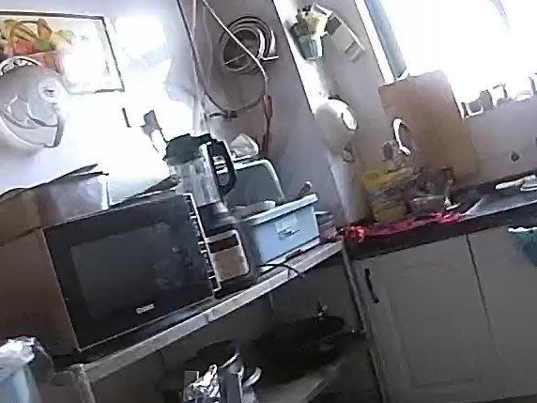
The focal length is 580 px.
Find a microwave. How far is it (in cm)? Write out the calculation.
Position in the image: (82, 282)
Endpoints: (79, 217), (114, 338)
Apparent span = sqrt((114 - 79)^2 + (338 - 217)^2) = 126 px
Real span ≈ 25.8 cm
Depth = focal length * real span / apparent span = 580 * 25.8 / 126 = 118.8 cm
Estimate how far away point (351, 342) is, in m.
1.850
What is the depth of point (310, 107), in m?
2.209
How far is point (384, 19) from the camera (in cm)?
232.6
